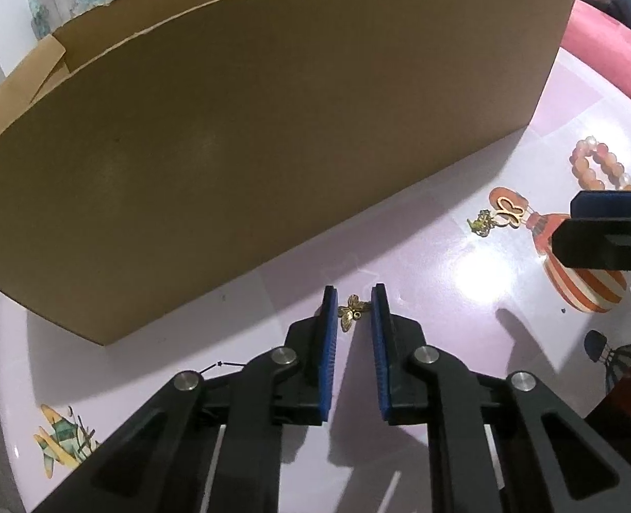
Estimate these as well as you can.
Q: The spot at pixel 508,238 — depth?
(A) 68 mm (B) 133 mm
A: B
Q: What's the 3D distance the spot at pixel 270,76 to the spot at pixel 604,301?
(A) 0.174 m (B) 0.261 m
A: A
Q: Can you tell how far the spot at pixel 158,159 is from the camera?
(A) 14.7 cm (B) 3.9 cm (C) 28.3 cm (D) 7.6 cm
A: D
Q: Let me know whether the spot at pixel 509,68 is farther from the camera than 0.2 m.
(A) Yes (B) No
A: B
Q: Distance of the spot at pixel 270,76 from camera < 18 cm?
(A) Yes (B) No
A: A
